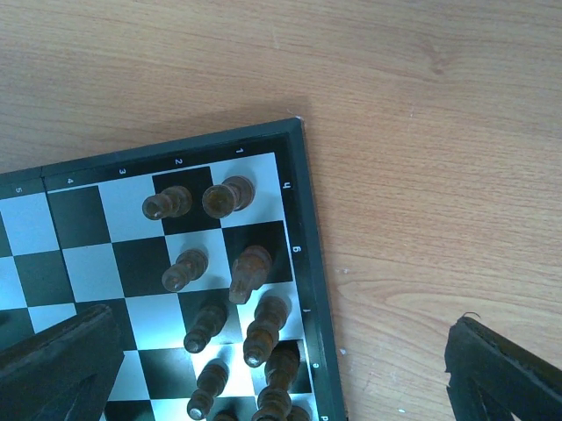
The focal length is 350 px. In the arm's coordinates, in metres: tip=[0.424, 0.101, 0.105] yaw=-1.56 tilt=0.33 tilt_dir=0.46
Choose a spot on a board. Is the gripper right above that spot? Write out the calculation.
Board: pixel (81, 247)
Going straight down, the gripper lands at: (308, 256)
Offset right in the picture: about -0.124 m
Offset up in the picture: about -0.002 m
Picture right, in the arm's axes = (cos(yaw), sin(yaw)) = (cos(-1.56), sin(-1.56)) = (0.011, -1.000)
Picture up, in the arm's axes = (-sin(yaw), cos(yaw)) = (1.000, 0.011)
Move = offset right * picture right + offset up * picture up = -0.124 * (0.011, -1.000) + (-0.002) * (1.000, 0.011) = (-0.003, 0.124) m
Target = tip + move = (0.424, 0.101) + (-0.003, 0.124) = (0.421, 0.225) m
Length of the move = sqrt((-0.003)^2 + 0.124^2) = 0.124 m
Lined up (within 0.02 m)? 0.124 >= 0.02, so no
